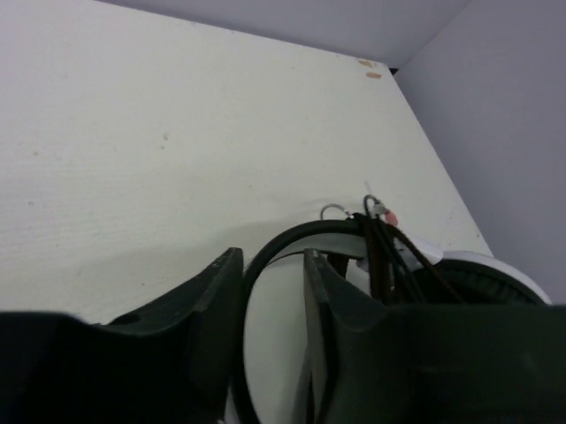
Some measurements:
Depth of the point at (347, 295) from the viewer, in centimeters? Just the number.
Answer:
9.1
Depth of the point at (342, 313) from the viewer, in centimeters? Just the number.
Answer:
7.7
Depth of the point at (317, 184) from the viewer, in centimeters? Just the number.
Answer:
28.5
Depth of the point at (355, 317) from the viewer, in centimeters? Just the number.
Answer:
7.2
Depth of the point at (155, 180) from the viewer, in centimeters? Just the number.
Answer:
20.8
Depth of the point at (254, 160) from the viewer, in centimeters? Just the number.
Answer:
25.9
